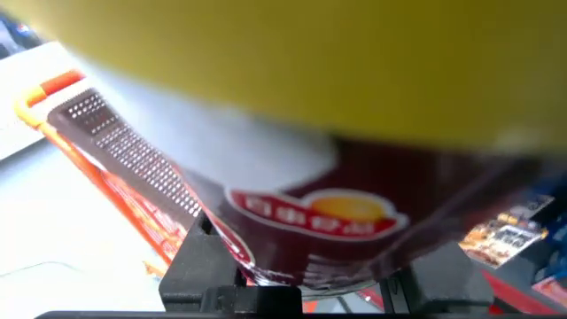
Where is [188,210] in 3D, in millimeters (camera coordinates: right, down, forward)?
(-153, 76, 467)

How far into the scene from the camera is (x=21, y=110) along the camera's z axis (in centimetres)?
46.4

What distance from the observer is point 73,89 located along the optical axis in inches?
20.95

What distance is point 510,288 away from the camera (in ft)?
2.342

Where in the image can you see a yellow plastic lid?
(292, 53)

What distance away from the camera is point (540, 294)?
73.5 centimetres

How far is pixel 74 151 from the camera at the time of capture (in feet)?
1.585

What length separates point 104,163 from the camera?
476 mm

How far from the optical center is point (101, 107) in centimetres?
55.9

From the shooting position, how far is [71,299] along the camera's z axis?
1138mm
